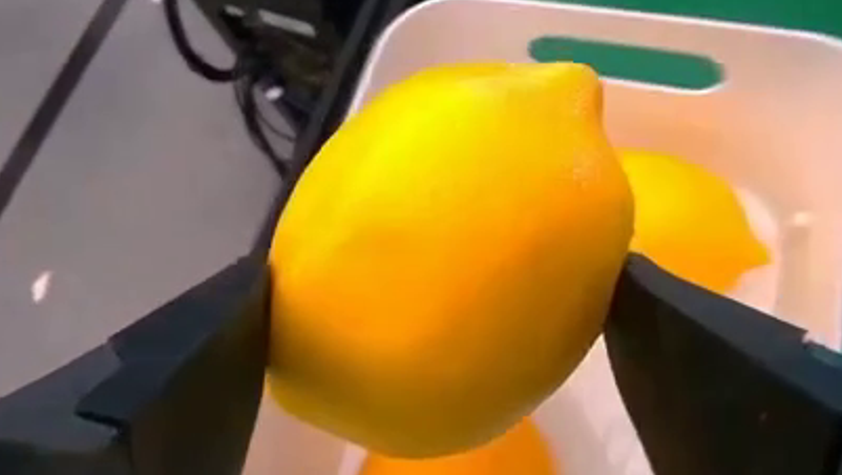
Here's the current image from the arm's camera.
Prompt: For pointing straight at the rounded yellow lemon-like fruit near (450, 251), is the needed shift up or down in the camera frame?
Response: Move up in the image.

